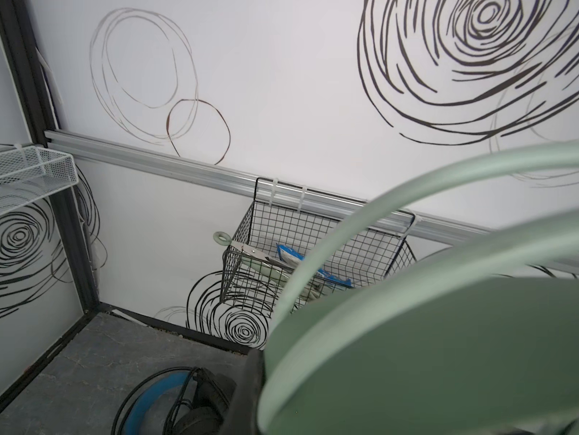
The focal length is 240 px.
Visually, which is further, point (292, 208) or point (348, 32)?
point (292, 208)

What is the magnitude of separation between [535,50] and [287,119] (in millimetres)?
313

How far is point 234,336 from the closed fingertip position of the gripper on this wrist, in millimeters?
607

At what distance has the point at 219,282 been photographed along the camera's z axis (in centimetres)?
58.1

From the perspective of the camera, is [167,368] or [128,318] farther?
[128,318]

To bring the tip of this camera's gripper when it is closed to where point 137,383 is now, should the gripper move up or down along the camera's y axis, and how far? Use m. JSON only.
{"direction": "down", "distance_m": 0.277}

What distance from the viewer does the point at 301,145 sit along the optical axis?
0.411m

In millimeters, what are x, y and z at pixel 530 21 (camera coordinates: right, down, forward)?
(282, -216, 320)

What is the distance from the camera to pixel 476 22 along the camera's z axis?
32.4 cm

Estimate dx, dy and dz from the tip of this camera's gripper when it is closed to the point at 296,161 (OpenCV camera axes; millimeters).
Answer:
(19, -142, 331)

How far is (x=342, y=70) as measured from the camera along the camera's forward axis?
0.359 m

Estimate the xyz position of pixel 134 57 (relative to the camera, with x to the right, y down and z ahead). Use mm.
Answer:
(-259, -248, 381)

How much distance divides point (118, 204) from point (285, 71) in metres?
0.449

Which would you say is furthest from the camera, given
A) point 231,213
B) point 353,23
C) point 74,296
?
point 74,296

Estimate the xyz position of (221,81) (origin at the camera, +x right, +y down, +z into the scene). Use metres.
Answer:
(-0.111, -0.204, 0.383)

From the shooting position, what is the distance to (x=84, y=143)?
0.410 m

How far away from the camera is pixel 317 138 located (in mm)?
402

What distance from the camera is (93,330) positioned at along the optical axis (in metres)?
0.546

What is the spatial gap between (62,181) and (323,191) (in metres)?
0.467

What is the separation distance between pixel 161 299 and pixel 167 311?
3.5 centimetres

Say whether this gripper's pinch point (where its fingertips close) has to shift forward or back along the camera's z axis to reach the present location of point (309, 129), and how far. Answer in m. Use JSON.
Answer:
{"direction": "forward", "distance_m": 0.306}

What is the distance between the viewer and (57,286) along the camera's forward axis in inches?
20.64

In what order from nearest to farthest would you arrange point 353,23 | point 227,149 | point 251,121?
point 353,23 → point 251,121 → point 227,149

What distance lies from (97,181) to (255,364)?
605 millimetres

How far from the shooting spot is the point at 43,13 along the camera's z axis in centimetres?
36.5

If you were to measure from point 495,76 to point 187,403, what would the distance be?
26.76 inches

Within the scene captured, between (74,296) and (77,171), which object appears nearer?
(77,171)
